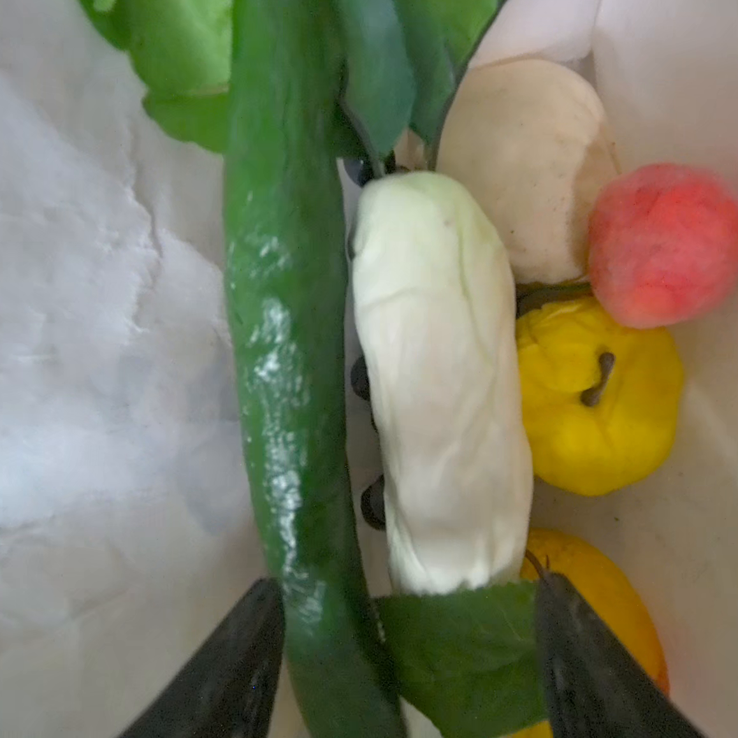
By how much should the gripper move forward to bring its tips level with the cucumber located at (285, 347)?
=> 19 mm forward.
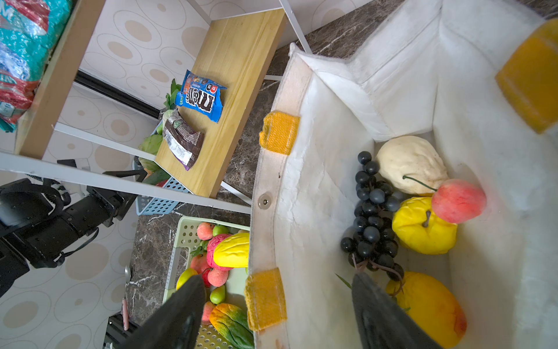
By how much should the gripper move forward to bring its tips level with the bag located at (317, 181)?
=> 157 mm forward.
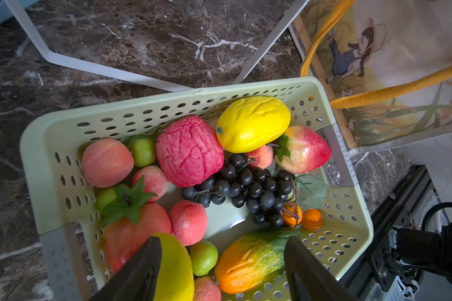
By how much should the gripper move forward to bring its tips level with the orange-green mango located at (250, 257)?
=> 51 mm forward.
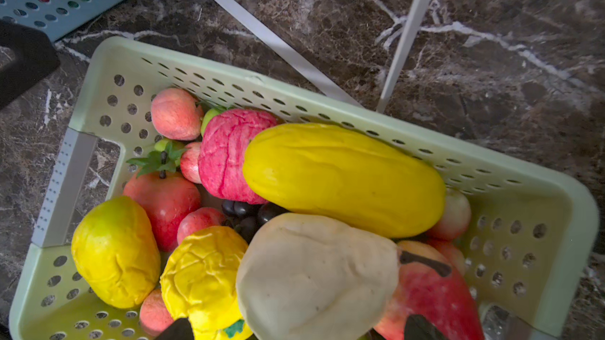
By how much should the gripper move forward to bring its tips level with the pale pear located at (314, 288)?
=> 12 mm forward.
